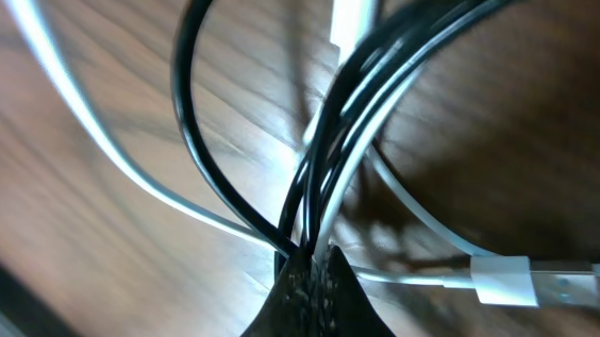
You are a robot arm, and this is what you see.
the point at 66,38 depth value (cm) = 13.9
the point at 290,216 distance from viewpoint (cm) = 10.5
depth gap the point at 67,139 vs the point at 223,70 (cm) = 5.4
the point at 455,62 distance from lens (cm) = 8.0
estimated depth of the point at 525,20 (cm) = 7.1
viewer distance to the point at 117,153 (cm) = 14.8
